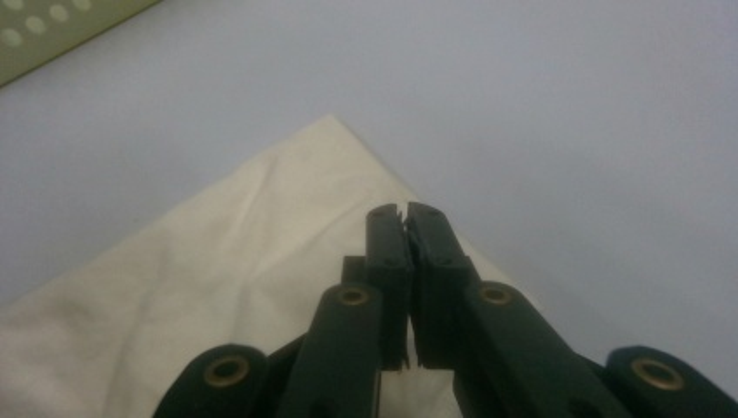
Given the point at x=545, y=72 and the point at x=542, y=277, return the one closer to the camera.

point at x=542, y=277

ok so the point at x=664, y=33 and the point at x=39, y=352, which one is further away from the camera in this shot

point at x=664, y=33

The point at x=439, y=37 — depth? [cm] Leave out the unit.

22.8

Depth of the point at x=599, y=183 from the viewer? [cm] Leave out the unit.

17.0

What's the spatial distance between the point at x=545, y=72 and the point at x=439, y=37? [cm] Leave out the unit.

6.5

what depth is the point at x=634, y=255 at
[cm] Leave out the unit.

15.3

